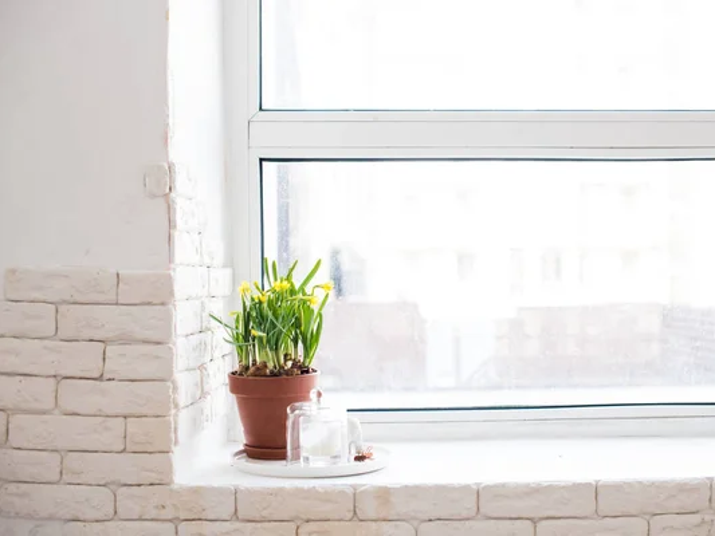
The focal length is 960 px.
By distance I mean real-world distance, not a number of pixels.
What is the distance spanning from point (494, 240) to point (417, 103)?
36 centimetres

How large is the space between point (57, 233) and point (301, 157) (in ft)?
2.04

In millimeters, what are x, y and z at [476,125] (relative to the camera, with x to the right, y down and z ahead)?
(270, -323, 2174)

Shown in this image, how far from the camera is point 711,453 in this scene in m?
1.99

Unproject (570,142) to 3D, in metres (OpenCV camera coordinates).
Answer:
(0.48, -0.28, 2.18)

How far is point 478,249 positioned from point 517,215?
0.39 ft

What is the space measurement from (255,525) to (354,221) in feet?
2.47

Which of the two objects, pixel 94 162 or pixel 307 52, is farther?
pixel 307 52

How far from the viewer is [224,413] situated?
6.97ft

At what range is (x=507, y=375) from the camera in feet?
7.20

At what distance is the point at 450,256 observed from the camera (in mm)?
2200

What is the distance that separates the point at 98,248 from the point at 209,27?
583 millimetres

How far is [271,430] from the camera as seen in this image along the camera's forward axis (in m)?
1.90

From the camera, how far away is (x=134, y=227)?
1.75 m

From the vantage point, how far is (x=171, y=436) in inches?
68.0

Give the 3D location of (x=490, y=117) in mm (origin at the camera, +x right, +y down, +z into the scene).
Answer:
(301, -342, 2175)

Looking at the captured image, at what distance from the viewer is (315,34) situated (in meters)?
2.21

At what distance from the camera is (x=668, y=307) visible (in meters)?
2.21

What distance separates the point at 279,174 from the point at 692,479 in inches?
42.8

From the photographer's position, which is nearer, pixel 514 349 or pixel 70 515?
pixel 70 515

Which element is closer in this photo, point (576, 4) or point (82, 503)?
point (82, 503)
